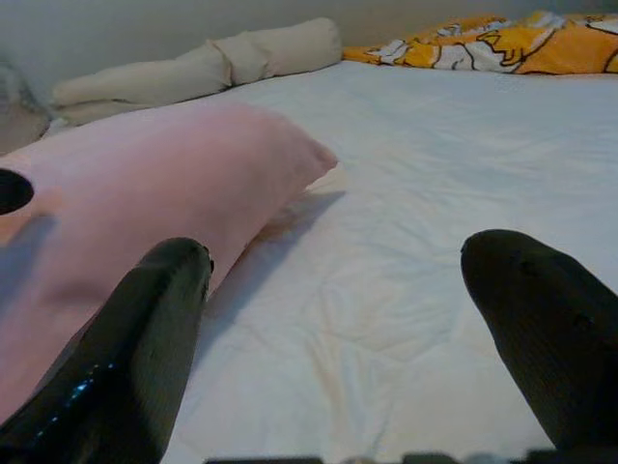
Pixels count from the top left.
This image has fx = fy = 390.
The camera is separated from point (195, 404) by 25.4 cm.
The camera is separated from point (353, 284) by 32.5 cm.
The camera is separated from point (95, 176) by 25.0 cm.
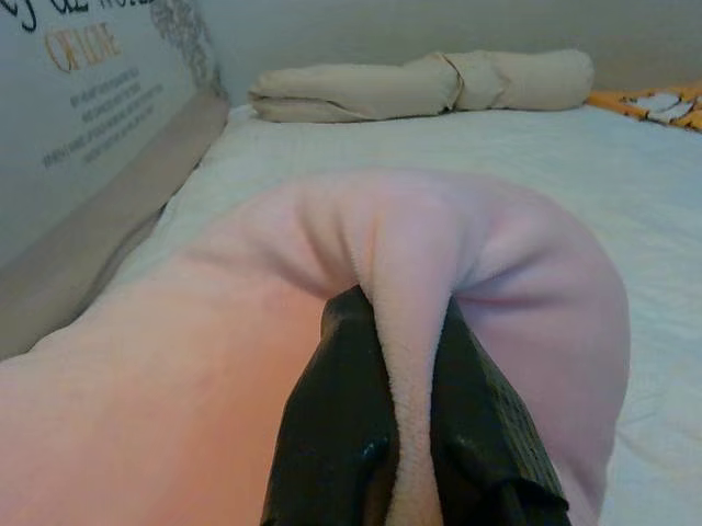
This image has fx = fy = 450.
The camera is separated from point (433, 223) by 9.0 cm.
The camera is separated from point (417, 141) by 90.6 cm.
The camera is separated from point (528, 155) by 82.9 cm.
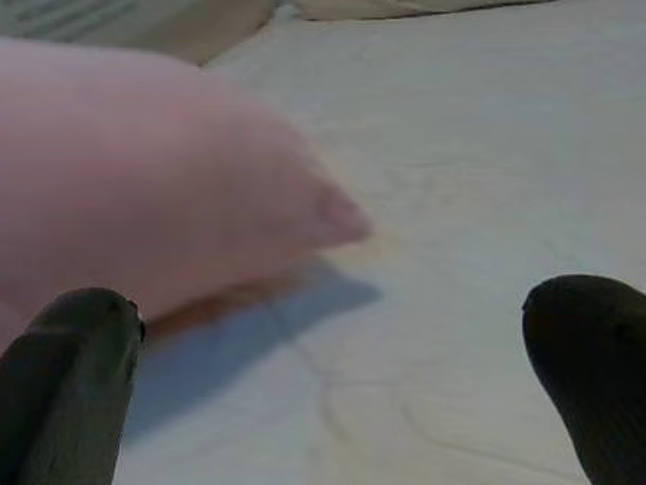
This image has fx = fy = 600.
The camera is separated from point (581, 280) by 9.5 cm.
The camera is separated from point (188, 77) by 29.9 cm.
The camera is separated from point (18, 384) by 6.7 cm.
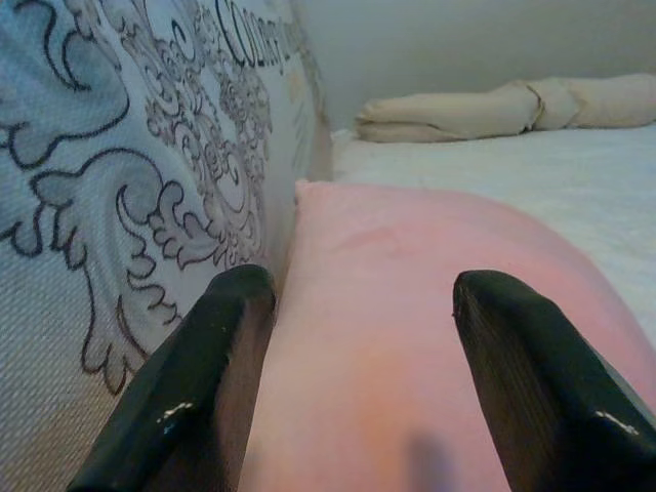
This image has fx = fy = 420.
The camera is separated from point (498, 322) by 7.9 cm.
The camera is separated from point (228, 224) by 23.7 cm.
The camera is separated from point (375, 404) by 16.5 cm.
